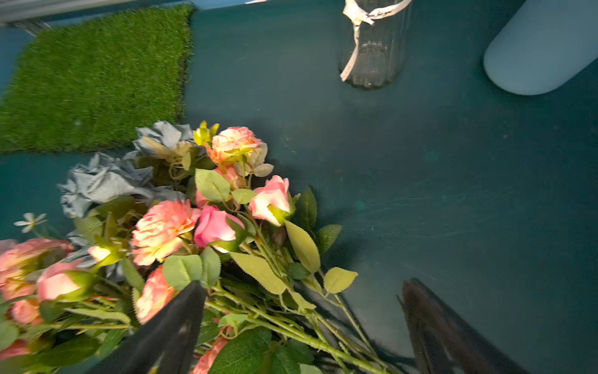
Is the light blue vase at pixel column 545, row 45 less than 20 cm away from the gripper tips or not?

No

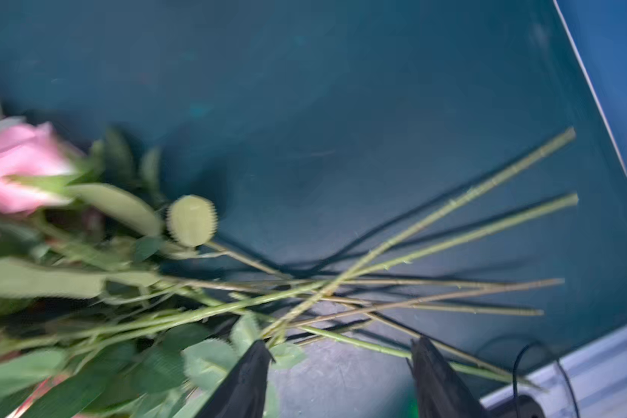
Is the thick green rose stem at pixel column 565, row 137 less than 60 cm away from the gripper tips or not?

Yes

